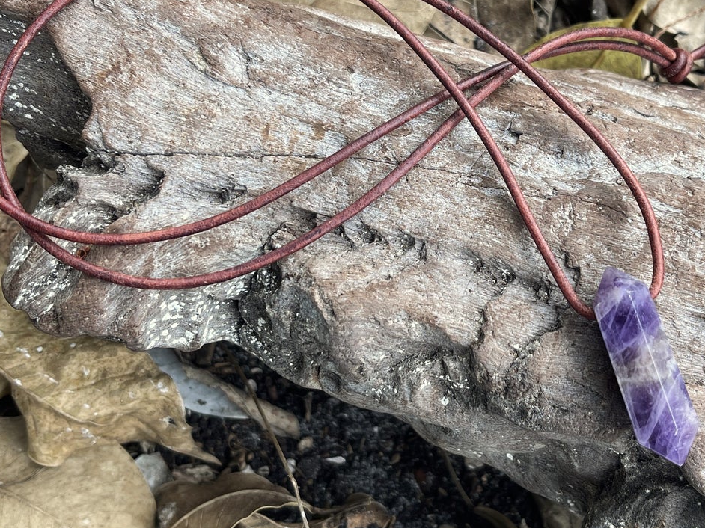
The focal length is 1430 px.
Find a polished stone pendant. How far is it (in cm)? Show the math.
Position in the image: (645, 366)
Edges: (608, 268), (679, 463)
Size in pixels = √((679 - 608)² + (463 - 268)²) = 208 px
True size ≈ 3.9 cm
Distance = focal length · true size / size in pixels = 1430 · 3.9 / 208 = 26.8 cm
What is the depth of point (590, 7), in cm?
37.3
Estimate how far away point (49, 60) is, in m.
0.285
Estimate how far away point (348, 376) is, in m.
0.279
